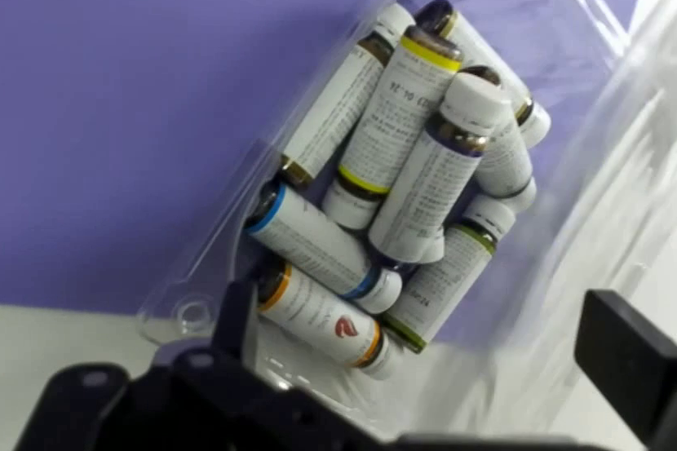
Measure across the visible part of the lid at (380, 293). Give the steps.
Actual span ≈ 2.1 cm
Edges: (366, 310), (397, 274)
Apparent span = √((397 - 366)² + (310 - 274)²) = 48 px
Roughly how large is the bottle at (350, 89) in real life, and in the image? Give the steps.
Actual span ≈ 7.9 cm
Edges: (287, 181), (405, 10)
Apparent span = √((405 - 287)² + (181 - 10)²) = 208 px
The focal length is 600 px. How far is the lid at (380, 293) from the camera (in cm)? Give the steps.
Distance from the camera = focal length × actual span / apparent span = 600 × 2.1 / 48 = 26.2 cm
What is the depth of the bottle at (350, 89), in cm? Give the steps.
Distance from the camera = focal length × actual span / apparent span = 600 × 7.9 / 208 = 22.8 cm
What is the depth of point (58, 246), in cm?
21.9
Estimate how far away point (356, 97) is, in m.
0.226
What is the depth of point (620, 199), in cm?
33.6
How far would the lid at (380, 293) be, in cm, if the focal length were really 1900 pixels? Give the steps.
Distance from the camera = focal length × actual span / apparent span = 1900 × 2.1 / 48 = 83.1 cm
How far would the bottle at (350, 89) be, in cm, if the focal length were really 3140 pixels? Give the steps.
Distance from the camera = focal length × actual span / apparent span = 3140 × 7.9 / 208 = 119.3 cm
